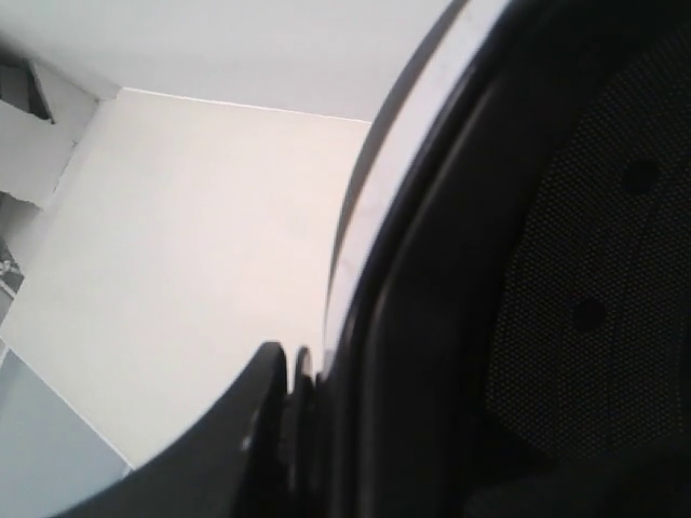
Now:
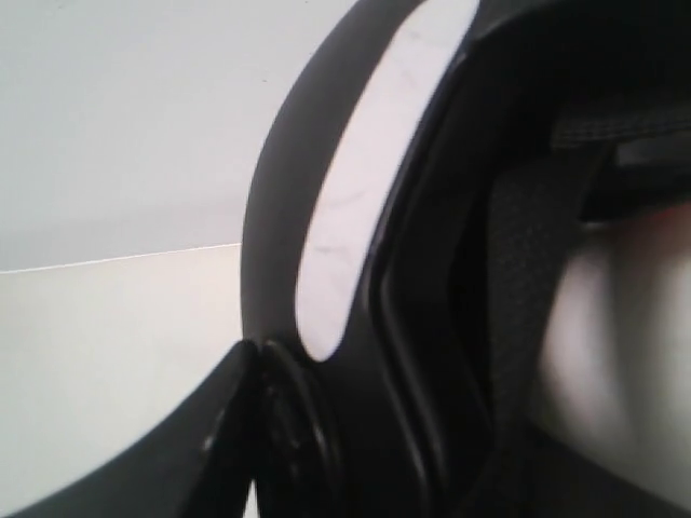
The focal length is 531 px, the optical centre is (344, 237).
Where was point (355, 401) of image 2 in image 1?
moved
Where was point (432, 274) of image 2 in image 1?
moved
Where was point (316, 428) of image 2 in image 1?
moved
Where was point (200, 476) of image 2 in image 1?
on the gripper
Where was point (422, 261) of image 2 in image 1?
moved
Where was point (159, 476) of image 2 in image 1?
on the gripper
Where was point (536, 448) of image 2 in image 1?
on the gripper
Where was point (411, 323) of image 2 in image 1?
moved
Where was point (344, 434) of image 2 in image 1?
moved
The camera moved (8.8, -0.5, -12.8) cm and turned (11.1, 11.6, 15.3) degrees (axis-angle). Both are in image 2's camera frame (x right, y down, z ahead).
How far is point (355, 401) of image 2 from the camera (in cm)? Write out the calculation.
Match in image 1: it moved, so can't triangulate
Depth ≈ 8.0 cm
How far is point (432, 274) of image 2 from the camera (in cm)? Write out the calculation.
Match in image 1: it moved, so can't triangulate
Depth ≈ 8.1 cm
